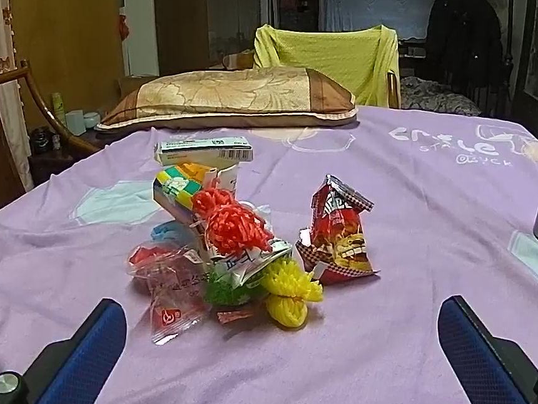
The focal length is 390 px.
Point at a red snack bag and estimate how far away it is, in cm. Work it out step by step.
Location: (338, 242)
Opposite edges: (331, 175), (337, 283)
Size in the image = √((337 - 331)² + (283 - 175)²) = 108 px
Actual size ≈ 10.7 cm
Distance = focal length · actual size / size in the image = 390 · 10.7 / 108 = 38.6 cm
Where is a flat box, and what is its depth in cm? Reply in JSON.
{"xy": [204, 148], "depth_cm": 41.5}
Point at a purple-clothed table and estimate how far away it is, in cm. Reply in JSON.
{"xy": [346, 391], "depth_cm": 23.8}
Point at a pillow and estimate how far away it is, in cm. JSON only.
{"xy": [227, 101], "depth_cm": 84.1}
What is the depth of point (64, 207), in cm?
50.4
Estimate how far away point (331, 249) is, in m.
0.360
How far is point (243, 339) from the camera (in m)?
0.294
